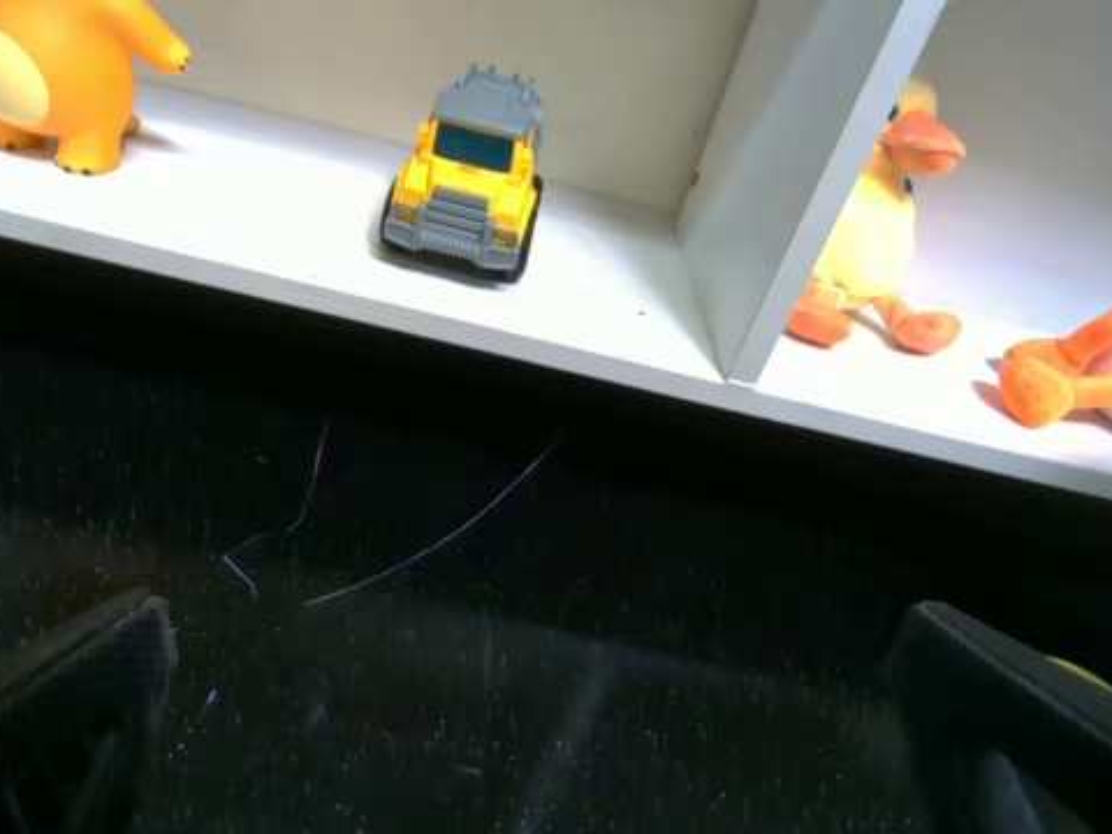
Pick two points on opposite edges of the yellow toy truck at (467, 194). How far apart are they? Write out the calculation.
True size ≈ 7.6 cm
Endpoints: (448, 260), (502, 78)
Apparent size = √((502 - 448)² + (260 - 78)²) = 190 px
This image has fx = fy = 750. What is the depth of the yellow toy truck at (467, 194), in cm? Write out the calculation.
Distance = focal length · true size / apparent size = 750 · 7.6 / 190 = 30.0 cm
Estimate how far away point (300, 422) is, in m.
0.37
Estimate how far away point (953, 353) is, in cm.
38.0
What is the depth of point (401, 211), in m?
0.30
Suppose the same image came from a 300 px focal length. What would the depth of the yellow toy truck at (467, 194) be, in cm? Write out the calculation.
Distance = focal length · true size / apparent size = 300 · 7.6 / 190 = 12.0 cm
